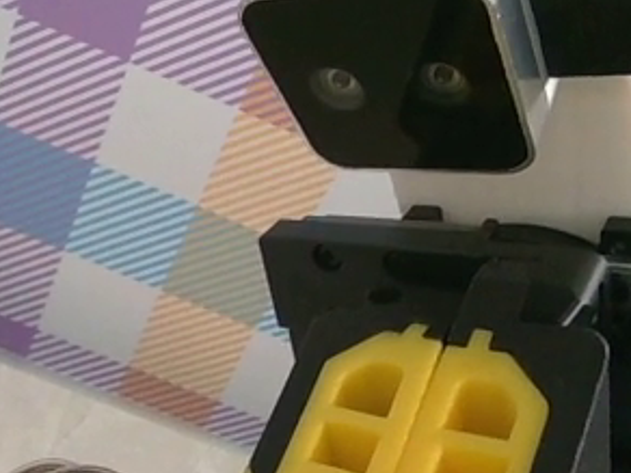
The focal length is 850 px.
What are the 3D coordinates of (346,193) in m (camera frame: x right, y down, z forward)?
(0.023, -0.033, 0.672)

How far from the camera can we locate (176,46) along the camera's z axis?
0.622m

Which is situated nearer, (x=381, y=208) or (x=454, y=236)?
(x=454, y=236)

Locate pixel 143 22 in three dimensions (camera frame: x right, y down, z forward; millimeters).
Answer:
(-125, -154, 615)

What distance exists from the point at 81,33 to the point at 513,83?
0.544 m

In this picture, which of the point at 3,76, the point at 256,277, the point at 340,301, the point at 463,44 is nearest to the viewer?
the point at 463,44

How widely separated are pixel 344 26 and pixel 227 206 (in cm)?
55.3

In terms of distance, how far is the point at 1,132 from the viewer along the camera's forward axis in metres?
0.655

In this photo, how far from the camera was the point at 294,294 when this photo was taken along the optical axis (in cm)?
18.4

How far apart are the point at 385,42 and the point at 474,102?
0.054 feet

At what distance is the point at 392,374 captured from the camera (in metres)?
0.146

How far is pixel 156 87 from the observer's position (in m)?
0.637

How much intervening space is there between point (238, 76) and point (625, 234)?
0.499m

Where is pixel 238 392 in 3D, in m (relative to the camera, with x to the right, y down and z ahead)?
(-0.070, 0.141, 0.759)

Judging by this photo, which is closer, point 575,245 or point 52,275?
point 575,245

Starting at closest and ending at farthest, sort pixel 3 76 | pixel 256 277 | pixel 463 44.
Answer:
1. pixel 463 44
2. pixel 3 76
3. pixel 256 277

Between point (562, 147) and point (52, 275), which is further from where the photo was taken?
point (52, 275)

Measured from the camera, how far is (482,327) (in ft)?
0.475

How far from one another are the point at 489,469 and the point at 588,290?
0.037 meters

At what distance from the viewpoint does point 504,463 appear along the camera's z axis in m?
0.128

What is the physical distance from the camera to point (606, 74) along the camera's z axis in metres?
0.137

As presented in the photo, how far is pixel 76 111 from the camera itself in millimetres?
646
